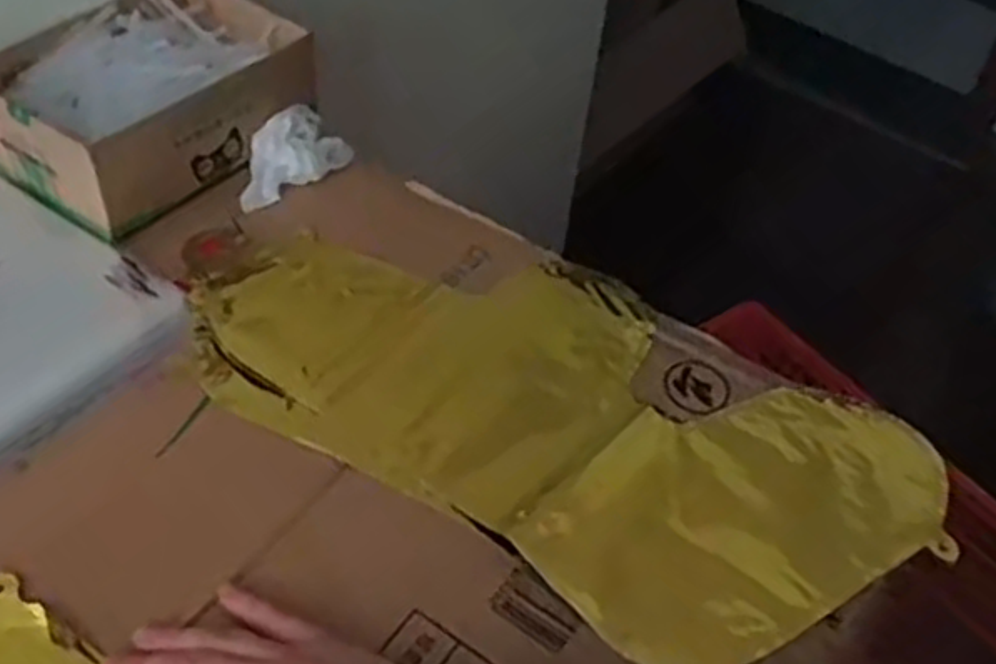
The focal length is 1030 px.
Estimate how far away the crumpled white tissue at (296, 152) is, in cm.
67.7
